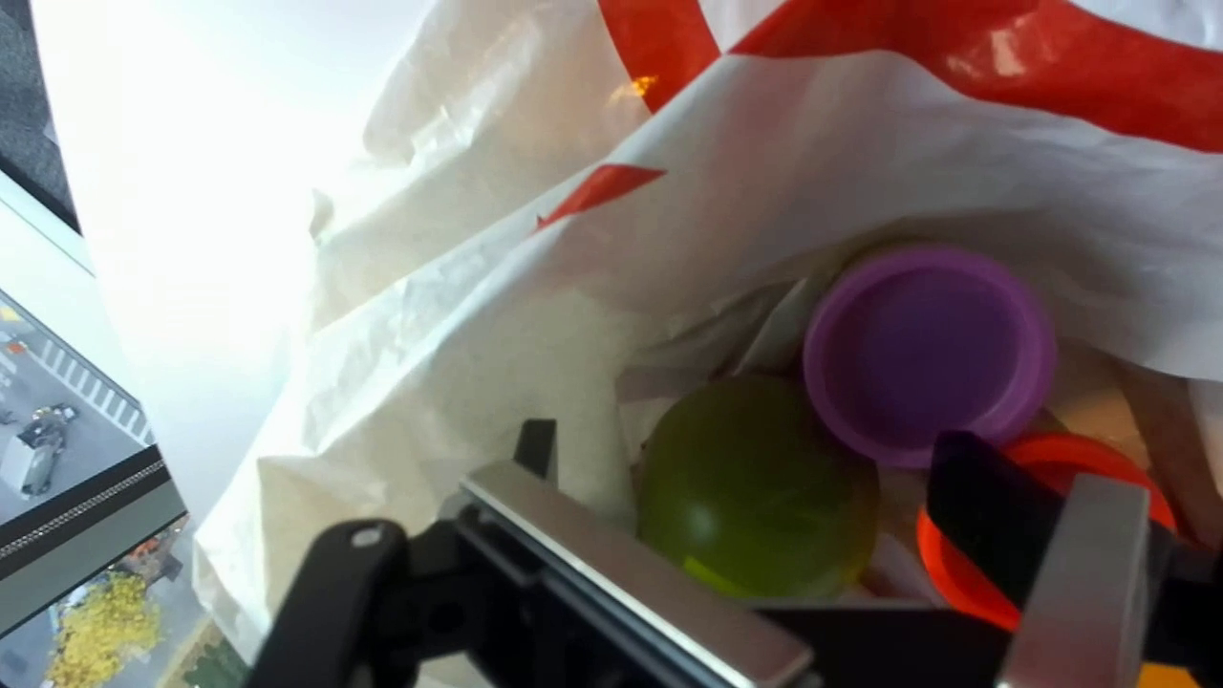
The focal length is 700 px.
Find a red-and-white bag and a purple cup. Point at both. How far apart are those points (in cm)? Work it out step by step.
Red-and-white bag: pixel (861, 142), depth ~ 14.9 cm
Purple cup: pixel (927, 353), depth ~ 15.3 cm
Offset in the image plane ~ 4.7 cm
Depth offset = 15.3 - 14.9 = 0.4 cm
Distance = sqrt(offset in the image plane**2 + depth offset**2) = sqrt(4.7**2 + 0.4**2) = 4.7 cm
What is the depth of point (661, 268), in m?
0.155
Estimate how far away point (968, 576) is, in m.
0.168
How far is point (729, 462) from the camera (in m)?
0.166
